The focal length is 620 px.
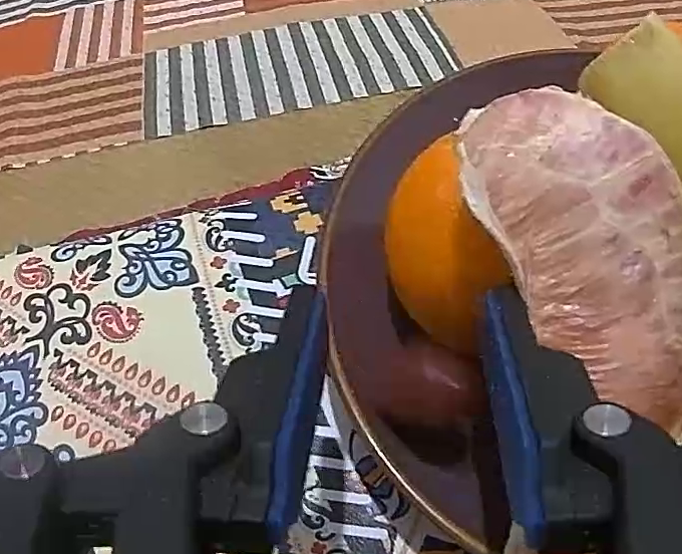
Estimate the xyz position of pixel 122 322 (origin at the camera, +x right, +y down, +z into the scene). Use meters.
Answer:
(-0.068, 0.016, 0.186)

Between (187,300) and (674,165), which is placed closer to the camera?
(674,165)

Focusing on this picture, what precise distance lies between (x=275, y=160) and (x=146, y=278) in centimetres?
29.5

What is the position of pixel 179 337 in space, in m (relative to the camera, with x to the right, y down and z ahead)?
(-0.049, 0.020, 0.183)

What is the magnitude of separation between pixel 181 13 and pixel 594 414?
631mm

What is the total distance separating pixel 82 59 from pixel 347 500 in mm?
554

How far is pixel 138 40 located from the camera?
22.62 inches

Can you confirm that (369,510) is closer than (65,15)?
Yes

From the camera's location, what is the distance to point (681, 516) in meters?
0.060

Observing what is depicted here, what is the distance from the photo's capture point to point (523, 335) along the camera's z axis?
10.3cm

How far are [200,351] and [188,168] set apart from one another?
1.053 ft

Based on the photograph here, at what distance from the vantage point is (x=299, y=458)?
8.4 centimetres

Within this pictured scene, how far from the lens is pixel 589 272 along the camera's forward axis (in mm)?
110

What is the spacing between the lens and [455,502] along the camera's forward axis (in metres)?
0.130

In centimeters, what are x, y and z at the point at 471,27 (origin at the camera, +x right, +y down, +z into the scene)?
(12.9, -24.6, 56.9)

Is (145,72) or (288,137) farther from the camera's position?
(145,72)

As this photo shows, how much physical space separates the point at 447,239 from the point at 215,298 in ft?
0.279

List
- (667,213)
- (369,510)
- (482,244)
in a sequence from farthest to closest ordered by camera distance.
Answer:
(369,510)
(482,244)
(667,213)

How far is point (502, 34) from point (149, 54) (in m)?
0.353

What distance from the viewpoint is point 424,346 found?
0.522ft

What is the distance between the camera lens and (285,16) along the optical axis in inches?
23.10

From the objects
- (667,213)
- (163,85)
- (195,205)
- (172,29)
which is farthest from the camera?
(172,29)

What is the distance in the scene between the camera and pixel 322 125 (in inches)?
19.50
